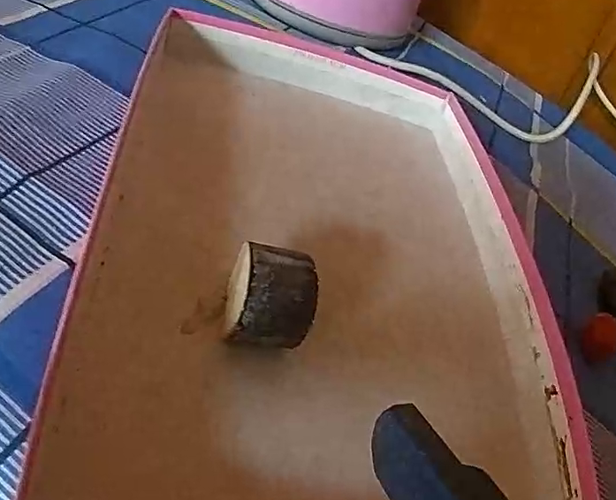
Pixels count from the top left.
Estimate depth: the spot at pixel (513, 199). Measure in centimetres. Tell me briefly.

It's roughly 34.0 centimeters from the lens.

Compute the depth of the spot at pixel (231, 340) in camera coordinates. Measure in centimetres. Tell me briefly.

17.7 centimeters.

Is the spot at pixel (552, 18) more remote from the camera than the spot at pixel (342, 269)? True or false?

True.

